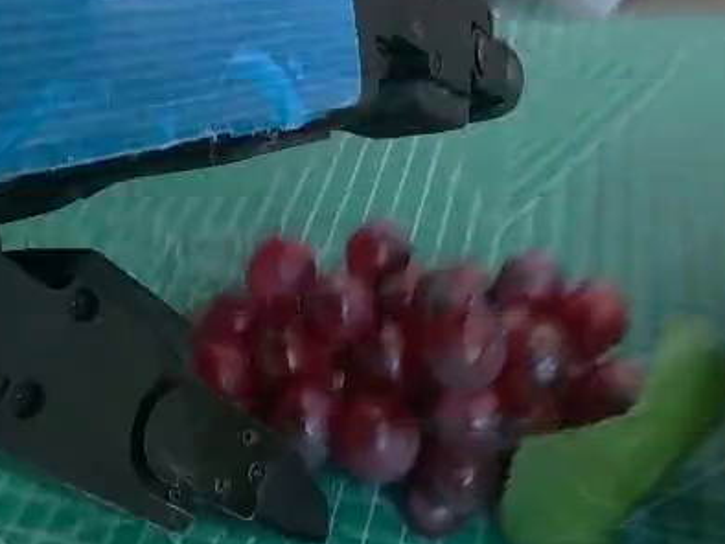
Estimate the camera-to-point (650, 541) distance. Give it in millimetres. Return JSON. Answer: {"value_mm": 177}
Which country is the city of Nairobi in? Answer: Kenya
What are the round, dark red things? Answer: Grapes
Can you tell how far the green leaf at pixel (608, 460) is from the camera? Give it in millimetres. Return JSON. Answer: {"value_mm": 146}
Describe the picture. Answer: A black gripper, one part of it covered in blue, is beside a bunch of red grapes and a green leaf-like object on a green surface with pale lines.
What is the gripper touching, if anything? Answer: Possibly the bunch of grapes
